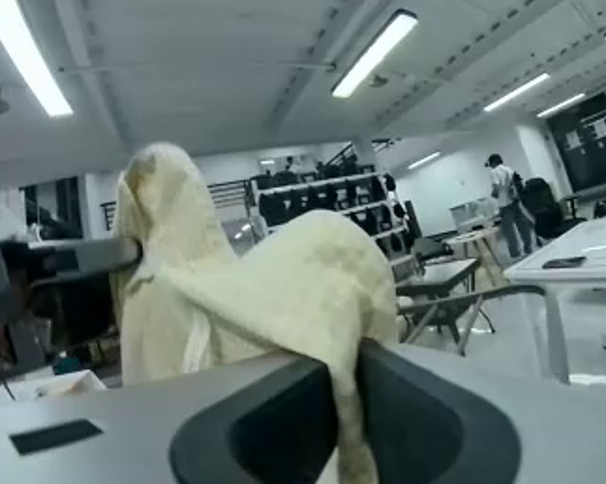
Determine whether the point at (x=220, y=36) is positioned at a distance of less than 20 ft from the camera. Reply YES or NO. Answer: YES
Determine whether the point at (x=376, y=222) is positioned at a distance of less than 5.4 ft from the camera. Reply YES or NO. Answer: NO
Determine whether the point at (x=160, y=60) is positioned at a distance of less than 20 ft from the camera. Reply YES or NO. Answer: YES
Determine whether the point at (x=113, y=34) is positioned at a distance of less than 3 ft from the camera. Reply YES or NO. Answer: NO
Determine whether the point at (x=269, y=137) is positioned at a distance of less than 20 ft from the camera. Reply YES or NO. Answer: YES
